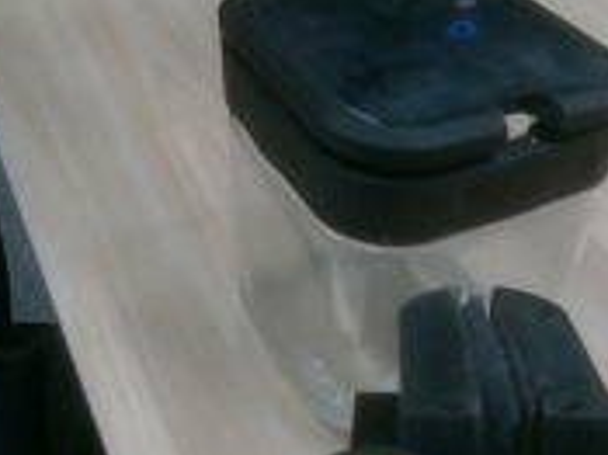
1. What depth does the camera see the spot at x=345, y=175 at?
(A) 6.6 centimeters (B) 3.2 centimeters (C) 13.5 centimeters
(C)
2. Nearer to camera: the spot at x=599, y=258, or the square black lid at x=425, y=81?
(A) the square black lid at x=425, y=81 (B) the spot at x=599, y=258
(A)
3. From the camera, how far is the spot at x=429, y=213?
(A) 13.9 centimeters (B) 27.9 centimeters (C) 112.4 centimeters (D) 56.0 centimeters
(A)
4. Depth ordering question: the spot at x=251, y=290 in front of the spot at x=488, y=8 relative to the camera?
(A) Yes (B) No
(B)
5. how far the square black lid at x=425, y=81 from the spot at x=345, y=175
2.5 centimeters
